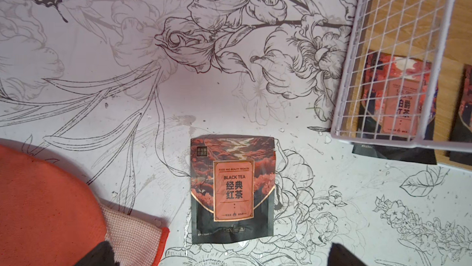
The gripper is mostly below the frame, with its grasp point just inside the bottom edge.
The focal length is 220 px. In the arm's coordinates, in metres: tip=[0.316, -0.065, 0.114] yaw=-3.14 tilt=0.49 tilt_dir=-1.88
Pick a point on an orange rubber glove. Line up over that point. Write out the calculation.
Orange rubber glove: pixel (22, 212)
Spot straight below the gripper: (204, 190)
Gap right in the picture ~ -0.139 m
Gap up in the picture ~ -0.008 m
Picture right, in the arm's axes = (cos(yaw), sin(yaw)) = (cos(-3.14), sin(-3.14)) = (-1.000, -0.002)
Picture up, in the arm's axes = (-sin(yaw), cos(yaw)) = (0.002, -1.000)
Move = gap right * picture right + gap up * picture up = -0.139 * (-1.000, -0.002) + (-0.008) * (0.002, -1.000) = (0.139, 0.008) m
Goal = tip + move = (0.316, -0.065) + (0.139, 0.008) = (0.455, -0.057) m
Distance to move = sqrt(0.139**2 + 0.008**2) = 0.139 m
Lined up before moving (within 0.02 m)? 0.139 >= 0.02, so no
